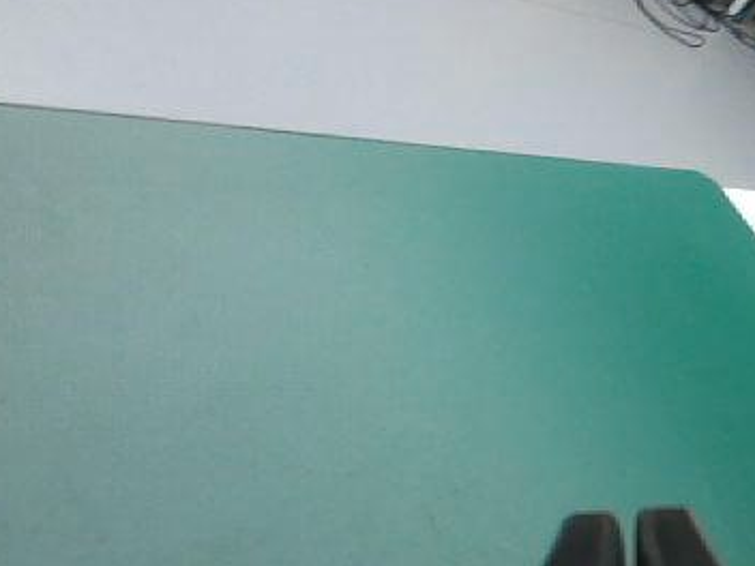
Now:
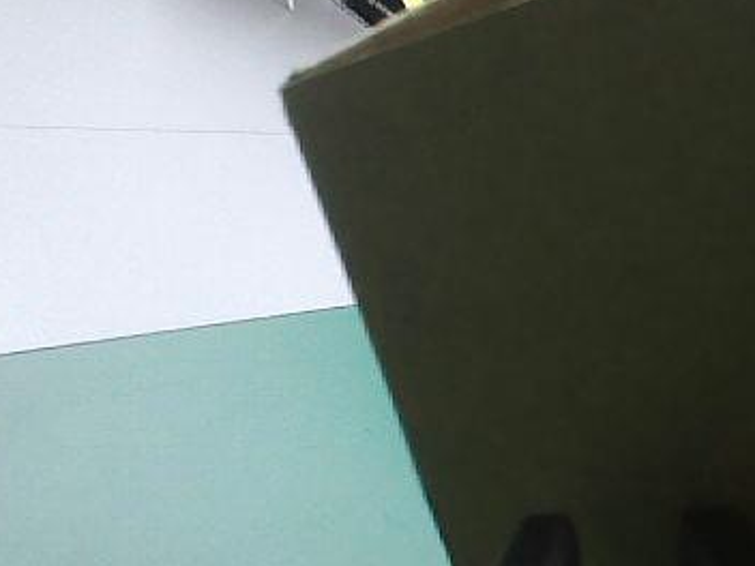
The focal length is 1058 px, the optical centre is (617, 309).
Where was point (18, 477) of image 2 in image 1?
[297, 273]
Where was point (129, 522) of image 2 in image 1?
[390, 339]
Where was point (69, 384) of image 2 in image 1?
[339, 195]
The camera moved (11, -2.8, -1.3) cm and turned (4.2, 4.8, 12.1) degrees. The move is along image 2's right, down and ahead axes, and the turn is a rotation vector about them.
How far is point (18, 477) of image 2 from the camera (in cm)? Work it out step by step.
Same point in image 1: (297, 273)
Lens distortion: too large to triangulate
Depth ≈ 61.4 cm
